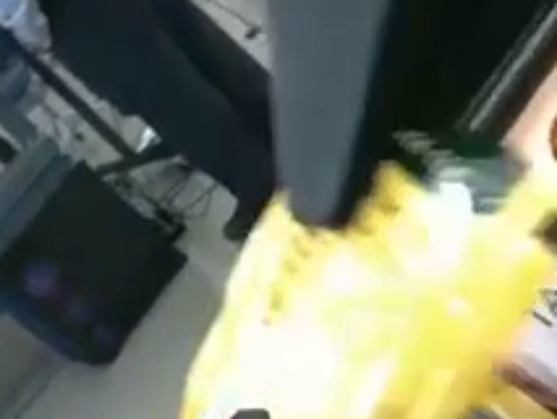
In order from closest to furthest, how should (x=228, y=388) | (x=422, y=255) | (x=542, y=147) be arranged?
(x=422, y=255)
(x=228, y=388)
(x=542, y=147)

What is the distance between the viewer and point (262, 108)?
2734 millimetres

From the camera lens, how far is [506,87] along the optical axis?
48.9 cm

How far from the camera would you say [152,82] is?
2411mm

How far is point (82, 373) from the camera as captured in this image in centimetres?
291.6

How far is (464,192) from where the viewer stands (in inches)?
4.12

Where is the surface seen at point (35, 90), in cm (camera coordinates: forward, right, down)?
(300.5, -84.2, -40.6)

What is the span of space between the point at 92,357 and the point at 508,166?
281.3cm

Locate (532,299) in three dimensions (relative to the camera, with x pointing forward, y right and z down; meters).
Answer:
(0.094, 0.028, 0.010)

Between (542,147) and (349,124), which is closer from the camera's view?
(349,124)

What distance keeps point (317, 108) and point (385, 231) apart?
20mm

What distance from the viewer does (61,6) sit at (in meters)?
2.221

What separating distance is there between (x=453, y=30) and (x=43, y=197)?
274.1 centimetres

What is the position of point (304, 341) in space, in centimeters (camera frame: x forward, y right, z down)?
(11.9, 0.4, 1.9)

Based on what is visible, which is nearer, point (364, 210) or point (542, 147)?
point (364, 210)

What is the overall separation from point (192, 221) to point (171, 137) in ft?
2.261

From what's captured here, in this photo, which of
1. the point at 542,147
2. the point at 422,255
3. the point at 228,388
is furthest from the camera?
the point at 542,147

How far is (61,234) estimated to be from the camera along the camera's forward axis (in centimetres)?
274.0

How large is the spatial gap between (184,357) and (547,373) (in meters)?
2.311

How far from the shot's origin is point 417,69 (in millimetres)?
116

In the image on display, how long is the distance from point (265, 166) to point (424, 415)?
258.1cm

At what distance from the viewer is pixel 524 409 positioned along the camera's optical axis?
26.3 cm

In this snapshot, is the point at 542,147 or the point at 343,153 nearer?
the point at 343,153
